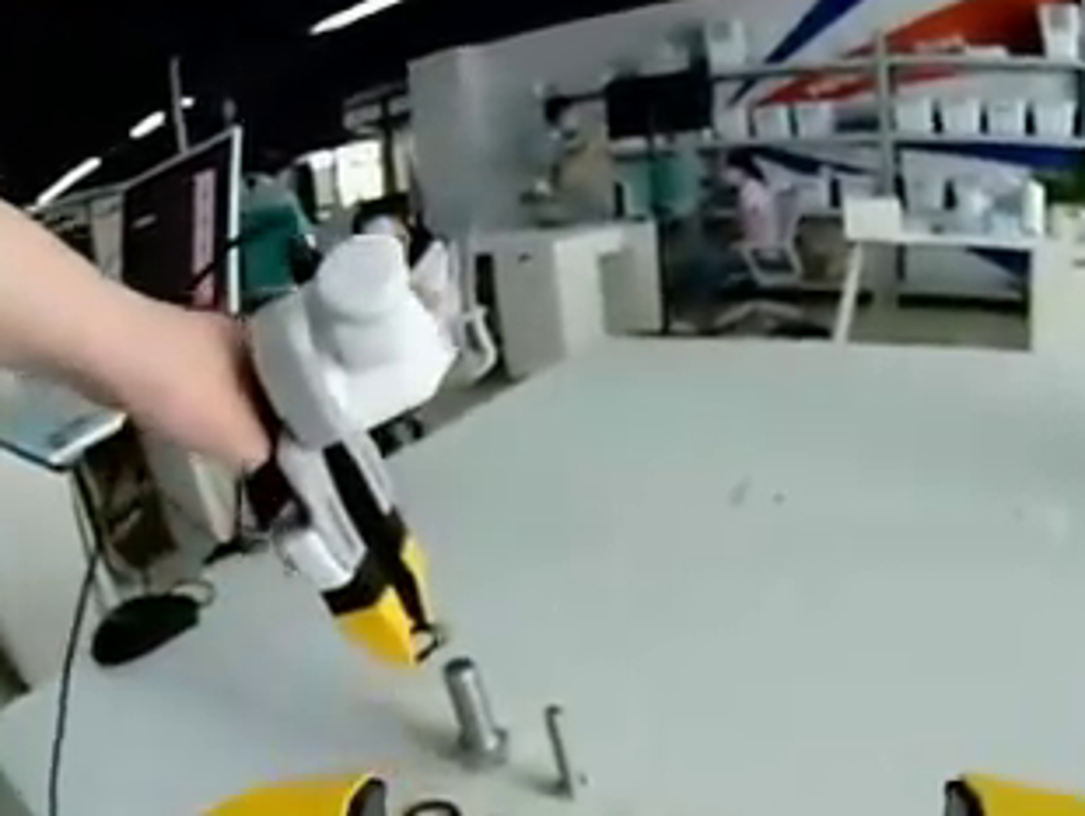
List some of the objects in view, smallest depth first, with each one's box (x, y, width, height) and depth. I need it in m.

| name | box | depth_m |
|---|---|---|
| metal bolt | [444, 658, 64, 109] | 0.388 |
| white desk | [469, 221, 196, 157] | 3.632 |
| office chair | [710, 186, 102, 147] | 4.402 |

